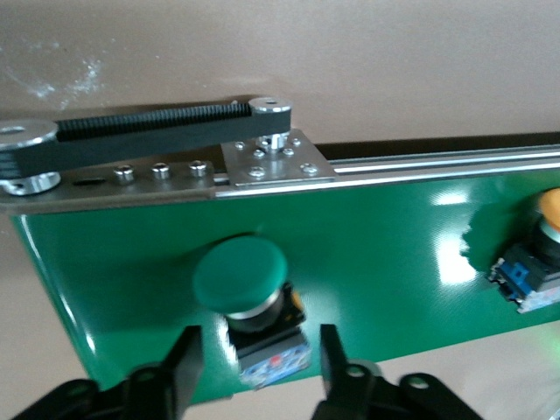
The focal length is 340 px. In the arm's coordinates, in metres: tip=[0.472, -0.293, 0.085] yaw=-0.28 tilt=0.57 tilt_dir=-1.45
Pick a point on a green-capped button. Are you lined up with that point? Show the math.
Green-capped button: at (243, 269)
Spot straight below the gripper: (261, 342)
Error right in the image ≈ -0.002 m
Error up in the image ≈ 0.037 m
Image right, in the arm's axes = (cos(yaw), sin(yaw)) = (cos(-0.28), sin(-0.28)) = (0.961, -0.276)
Image up, in the arm's axes = (-sin(yaw), cos(yaw)) = (0.276, 0.961)
Move = error right × image right + error up × image up = -0.002 × (0.961, -0.276) + 0.037 × (0.276, 0.961) = (0.008, 0.036) m
New position = tip + move = (0.472, -0.293) + (0.008, 0.036) = (0.480, -0.257) m
Distance to move = √(0.008² + 0.036²) = 0.037 m
Lined up (within 0.02 m)? 0.037 ≥ 0.02, so no
